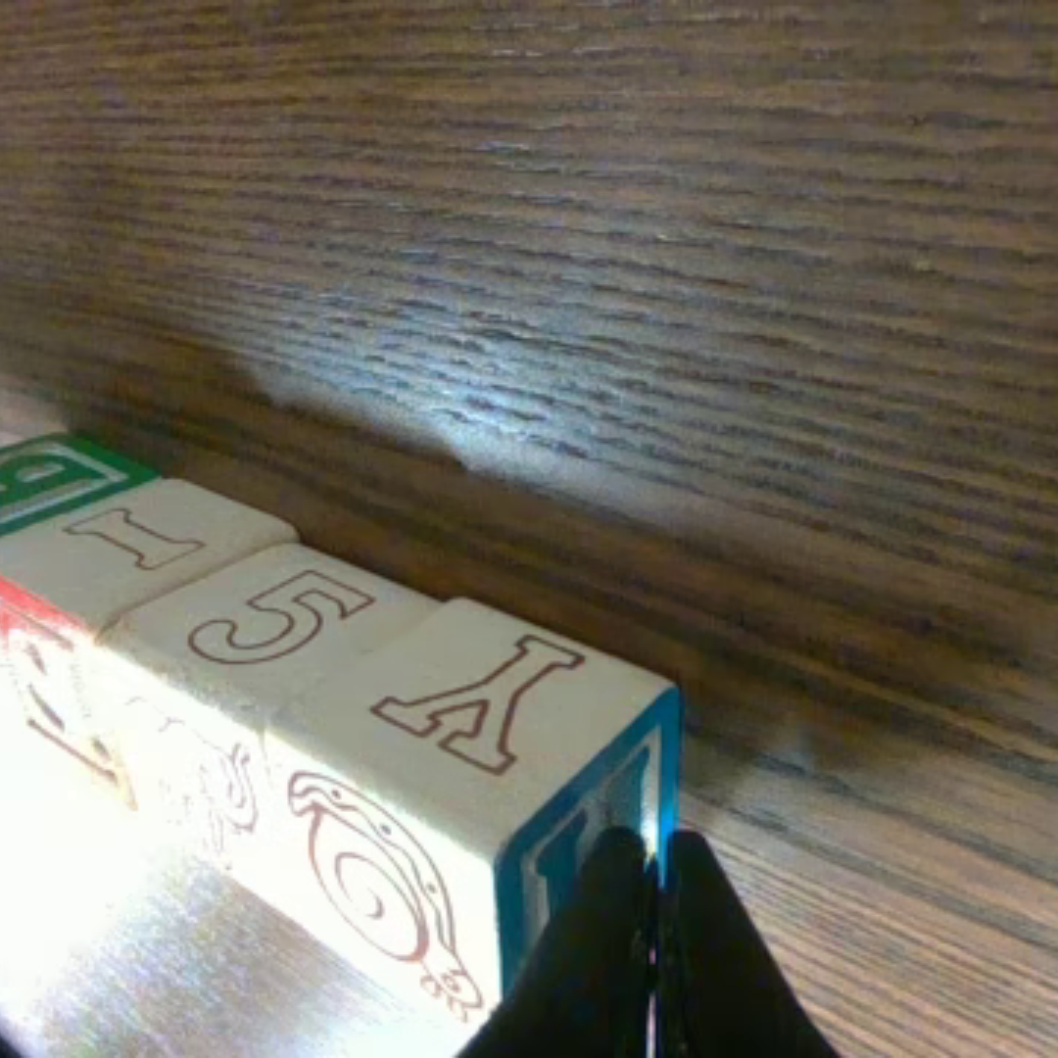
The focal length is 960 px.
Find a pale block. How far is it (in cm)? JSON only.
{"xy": [483, 747], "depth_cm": 9.2}
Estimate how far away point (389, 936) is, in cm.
9.5
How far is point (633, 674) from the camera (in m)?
0.102
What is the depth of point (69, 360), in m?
0.151
